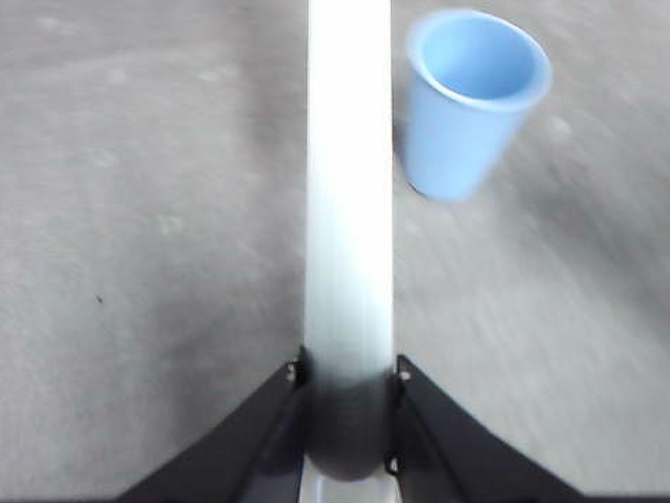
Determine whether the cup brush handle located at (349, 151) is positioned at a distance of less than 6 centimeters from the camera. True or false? False
